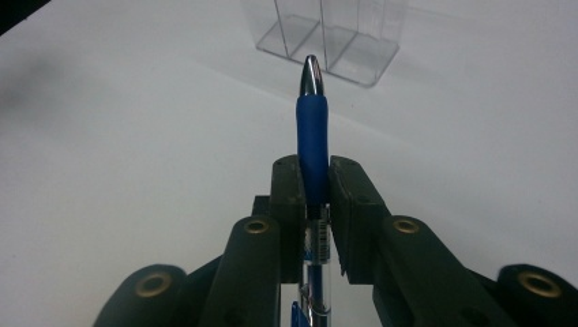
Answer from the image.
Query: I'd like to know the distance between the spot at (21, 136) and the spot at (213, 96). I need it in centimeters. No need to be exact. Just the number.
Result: 20
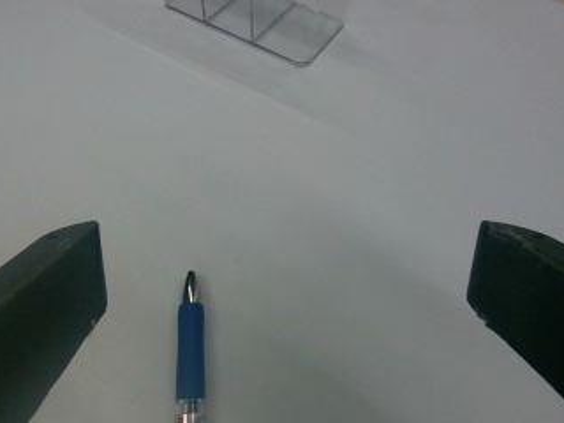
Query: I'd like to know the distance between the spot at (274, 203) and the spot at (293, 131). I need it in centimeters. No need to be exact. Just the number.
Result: 5
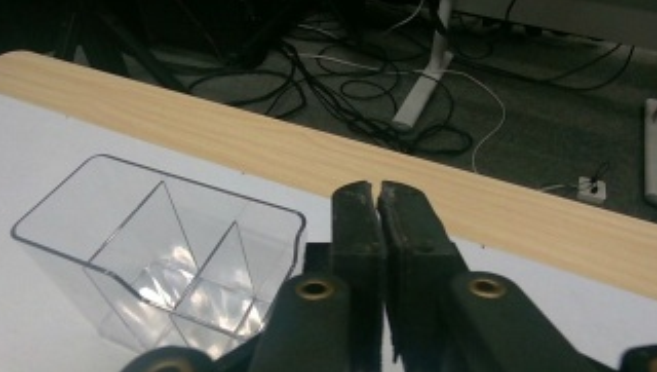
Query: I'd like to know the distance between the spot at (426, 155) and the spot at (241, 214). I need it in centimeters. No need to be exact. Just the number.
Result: 118
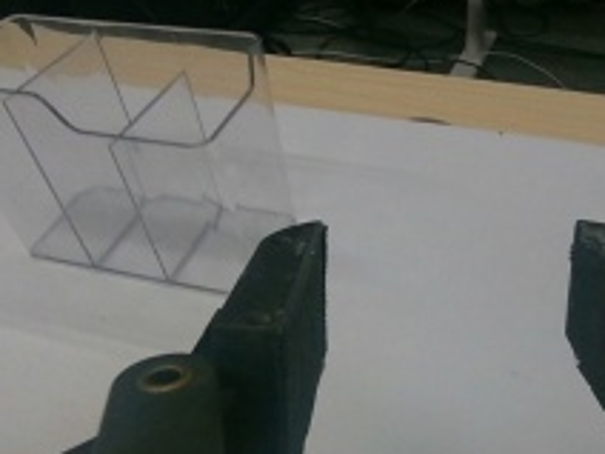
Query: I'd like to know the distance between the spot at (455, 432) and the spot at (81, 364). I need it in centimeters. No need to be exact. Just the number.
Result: 16
